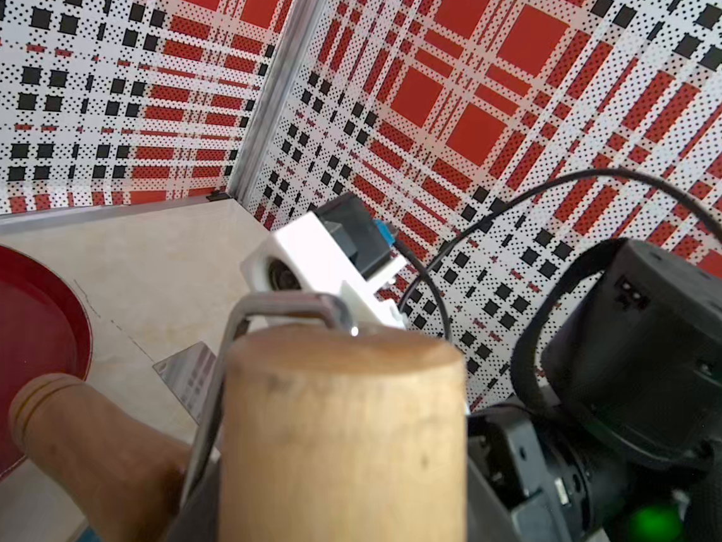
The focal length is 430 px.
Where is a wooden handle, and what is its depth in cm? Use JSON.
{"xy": [343, 494], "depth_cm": 5.8}
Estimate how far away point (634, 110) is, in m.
0.564
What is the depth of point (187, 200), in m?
0.807
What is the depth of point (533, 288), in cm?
66.2
